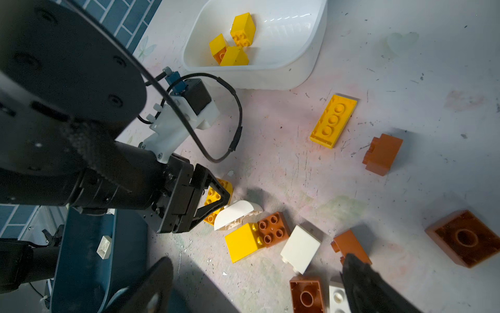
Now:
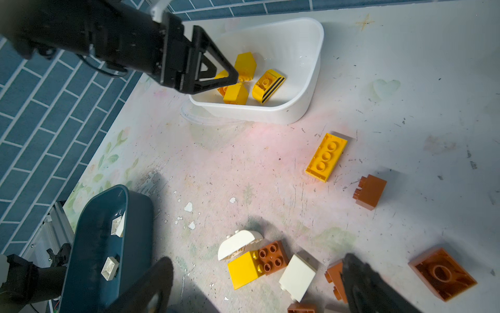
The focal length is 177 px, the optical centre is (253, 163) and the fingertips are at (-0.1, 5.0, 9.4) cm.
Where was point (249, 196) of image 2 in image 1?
[248, 168]
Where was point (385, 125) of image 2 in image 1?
[400, 83]
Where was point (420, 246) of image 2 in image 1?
[439, 211]
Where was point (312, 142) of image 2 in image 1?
[317, 107]
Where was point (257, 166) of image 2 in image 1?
[256, 136]
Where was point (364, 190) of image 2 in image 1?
[376, 153]
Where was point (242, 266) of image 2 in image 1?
[241, 238]
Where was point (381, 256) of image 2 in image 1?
[393, 224]
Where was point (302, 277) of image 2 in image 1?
[305, 250]
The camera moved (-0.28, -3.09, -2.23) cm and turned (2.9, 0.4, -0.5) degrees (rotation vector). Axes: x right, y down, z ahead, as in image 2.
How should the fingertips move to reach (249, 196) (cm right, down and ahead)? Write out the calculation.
Match in image 1: (248, 168)
Lens distortion: small, but non-square pixels can throw off triangulation
Depth ≈ 30.1 cm
Right of the camera ≈ -0.7 cm
Down from the camera ≈ 5.3 cm
Offset = (right, down, depth) − fingertips = (-0.7, 5.3, 30.1) − (-0.1, 5.0, 9.4) = (-0.6, 0.3, 20.7) cm
Between the fingers? no
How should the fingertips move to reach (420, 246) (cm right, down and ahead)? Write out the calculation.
Match in image 1: (439, 211)
Lens distortion: small, but non-square pixels can throw off triangulation
Depth ≈ 19.6 cm
Right of the camera ≈ 18.6 cm
Down from the camera ≈ 8.6 cm
Offset = (right, down, depth) − fingertips = (18.6, 8.6, 19.6) − (-0.1, 5.0, 9.4) = (18.7, 3.6, 10.2) cm
Between the fingers? no
